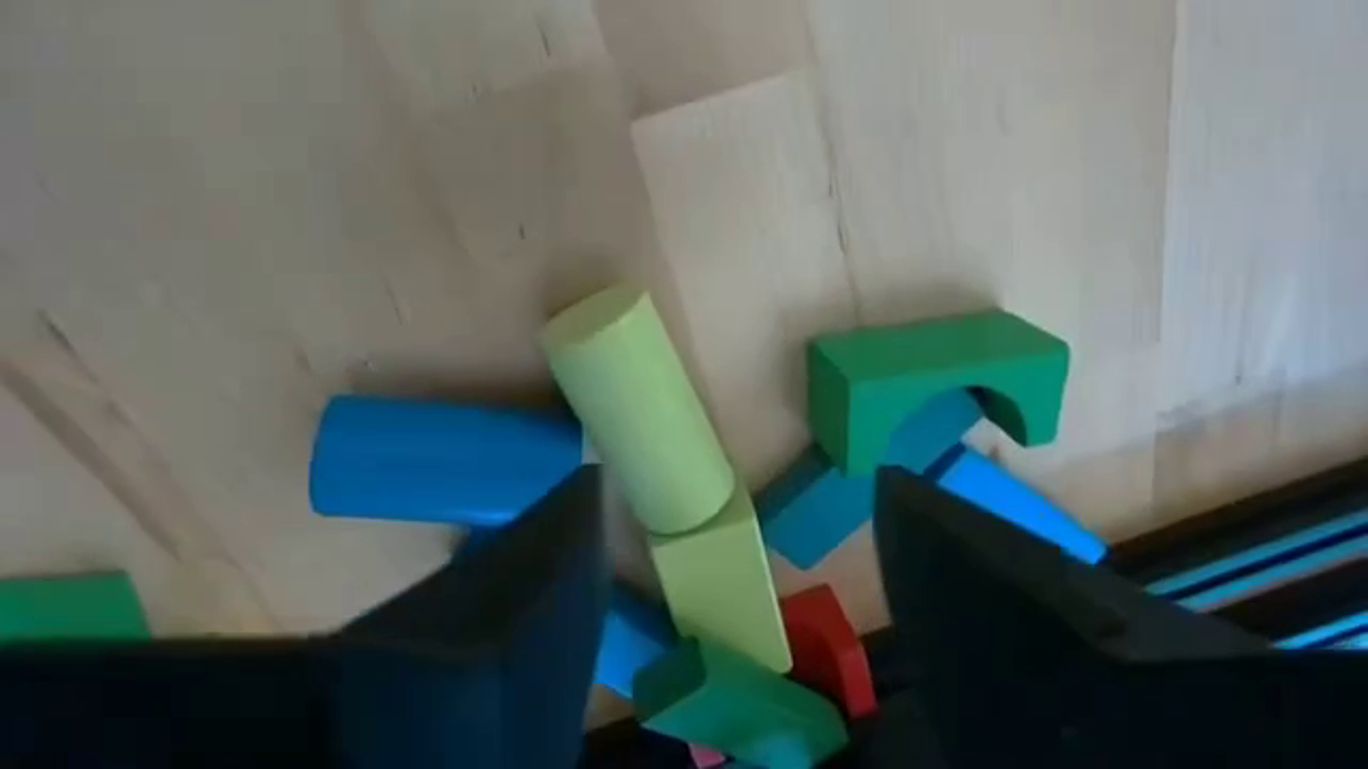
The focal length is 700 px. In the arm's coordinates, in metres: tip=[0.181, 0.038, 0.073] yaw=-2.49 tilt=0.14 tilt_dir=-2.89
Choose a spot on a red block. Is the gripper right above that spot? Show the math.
Red block: at (824, 639)
Spot straight below the gripper: (688, 325)
Error right in the image ≈ 0.042 m
Error up in the image ≈ -0.101 m
Image right, in the arm's axes = (cos(yaw), sin(yaw)) = (cos(-2.49), sin(-2.49)) = (-0.795, -0.606)
Image up, in the arm's axes = (-sin(yaw), cos(yaw)) = (0.606, -0.795)
Move = error right · image right + error up · image up = 0.042 · (-0.795, -0.606) + (-0.101) · (0.606, -0.795) = (-0.095, 0.055) m
Target = tip + move = (0.181, 0.038) + (-0.095, 0.055) = (0.086, 0.093) m
Length of the move = √((-0.095)² + 0.055²) = 0.110 m
Lined up (within 0.02 m)? 0.110 ≥ 0.02, so no
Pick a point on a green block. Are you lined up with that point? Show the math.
Green block: at (881, 370)
Spot straight below the gripper: (688, 325)
Error right in the image ≈ 0.047 m
Error up in the image ≈ -0.007 m
Image right, in the arm's axes = (cos(yaw), sin(yaw)) = (cos(-2.49), sin(-2.49)) = (-0.795, -0.606)
Image up, in the arm's axes = (-sin(yaw), cos(yaw)) = (0.606, -0.795)
Move = error right · image right + error up · image up = 0.047 · (-0.795, -0.606) + (-0.007) · (0.606, -0.795) = (-0.042, -0.023) m
Target = tip + move = (0.181, 0.038) + (-0.042, -0.023) = (0.139, 0.015) m
Length of the move = √((-0.042)² + (-0.023)²) = 0.048 m
Lined up (within 0.02 m)? 0.048 ≥ 0.02, so no
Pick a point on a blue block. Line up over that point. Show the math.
Blue block: at (420, 460)
Spot straight below the gripper: (688, 325)
Error right in the image ≈ -0.067 m
Error up in the image ≈ -0.022 m
Image right, in the arm's axes = (cos(yaw), sin(yaw)) = (cos(-2.49), sin(-2.49)) = (-0.795, -0.606)
Image up, in the arm's axes = (-sin(yaw), cos(yaw)) = (0.606, -0.795)
Move = error right · image right + error up · image up = -0.067 · (-0.795, -0.606) + (-0.022) · (0.606, -0.795) = (0.040, 0.058) m
Target = tip + move = (0.181, 0.038) + (0.040, 0.058) = (0.221, 0.096) m
Length of the move = √(0.040² + 0.058²) = 0.070 m
Lined up already (within 0.02 m)? 0.070 ≥ 0.02, so no
